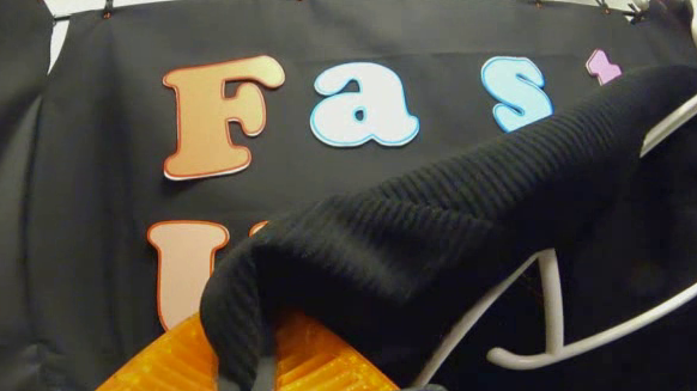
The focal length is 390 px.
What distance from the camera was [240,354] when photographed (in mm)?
99

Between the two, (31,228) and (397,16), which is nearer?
(31,228)

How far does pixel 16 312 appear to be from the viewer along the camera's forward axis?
0.487 metres

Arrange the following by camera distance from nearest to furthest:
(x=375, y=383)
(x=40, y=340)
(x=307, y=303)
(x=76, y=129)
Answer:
(x=375, y=383), (x=307, y=303), (x=40, y=340), (x=76, y=129)

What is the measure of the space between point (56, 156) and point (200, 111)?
0.339m

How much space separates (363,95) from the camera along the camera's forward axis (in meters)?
0.788

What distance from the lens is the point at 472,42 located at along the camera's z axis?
85.3cm

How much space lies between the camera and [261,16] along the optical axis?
2.743ft

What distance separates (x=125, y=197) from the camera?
26.75 inches

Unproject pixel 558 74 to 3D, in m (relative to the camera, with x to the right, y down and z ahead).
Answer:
(0.541, -0.290, 0.804)

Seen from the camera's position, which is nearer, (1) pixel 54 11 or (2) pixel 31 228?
(2) pixel 31 228

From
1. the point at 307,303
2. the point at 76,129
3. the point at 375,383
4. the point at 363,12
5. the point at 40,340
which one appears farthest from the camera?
the point at 363,12

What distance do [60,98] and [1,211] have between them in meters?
0.347

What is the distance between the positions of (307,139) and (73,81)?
0.585 meters

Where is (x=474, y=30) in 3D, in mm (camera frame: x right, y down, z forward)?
(350, -447, 864)

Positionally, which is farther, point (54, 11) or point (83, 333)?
point (54, 11)

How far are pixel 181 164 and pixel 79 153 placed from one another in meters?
0.236

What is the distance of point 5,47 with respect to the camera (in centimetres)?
51.4

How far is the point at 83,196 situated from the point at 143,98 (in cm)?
28.3

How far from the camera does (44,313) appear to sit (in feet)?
1.771

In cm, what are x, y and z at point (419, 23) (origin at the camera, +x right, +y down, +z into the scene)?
(20.4, -47.6, 87.3)

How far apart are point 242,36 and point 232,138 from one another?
0.309 metres

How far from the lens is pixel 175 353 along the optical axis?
0.097m
